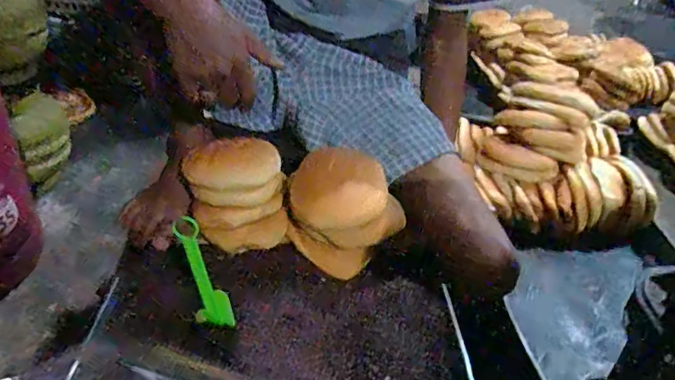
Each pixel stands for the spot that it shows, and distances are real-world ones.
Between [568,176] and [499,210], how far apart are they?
16.2cm

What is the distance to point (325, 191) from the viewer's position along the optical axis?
718mm

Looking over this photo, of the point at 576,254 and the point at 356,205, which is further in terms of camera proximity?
the point at 576,254

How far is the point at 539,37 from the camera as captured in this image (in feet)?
6.338

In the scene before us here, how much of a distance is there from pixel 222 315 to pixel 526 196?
66.2 centimetres

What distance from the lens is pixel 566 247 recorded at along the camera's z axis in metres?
1.021

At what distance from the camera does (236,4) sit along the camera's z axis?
766 mm

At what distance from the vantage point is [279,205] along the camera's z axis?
0.717 m

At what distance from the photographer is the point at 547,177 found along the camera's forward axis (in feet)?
3.296

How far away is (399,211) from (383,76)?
0.237 meters

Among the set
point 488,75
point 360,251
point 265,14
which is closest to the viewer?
point 360,251

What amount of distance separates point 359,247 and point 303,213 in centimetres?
9.3

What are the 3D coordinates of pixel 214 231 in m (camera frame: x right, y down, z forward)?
(-0.166, 0.056, 0.678)

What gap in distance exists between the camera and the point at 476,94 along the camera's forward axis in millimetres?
1946

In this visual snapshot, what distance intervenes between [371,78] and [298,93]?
0.119 m

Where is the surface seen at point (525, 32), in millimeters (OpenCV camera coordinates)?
(724, -611, 1949)

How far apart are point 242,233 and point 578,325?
0.603 meters

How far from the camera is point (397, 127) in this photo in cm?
79.7

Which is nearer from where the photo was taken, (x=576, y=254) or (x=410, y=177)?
(x=410, y=177)

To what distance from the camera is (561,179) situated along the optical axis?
1.003 m

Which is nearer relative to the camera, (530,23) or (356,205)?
(356,205)

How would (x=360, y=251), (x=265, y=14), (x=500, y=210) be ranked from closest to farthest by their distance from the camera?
(x=360, y=251) < (x=265, y=14) < (x=500, y=210)

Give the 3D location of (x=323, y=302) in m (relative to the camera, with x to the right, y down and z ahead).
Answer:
(-0.019, 0.151, 0.679)
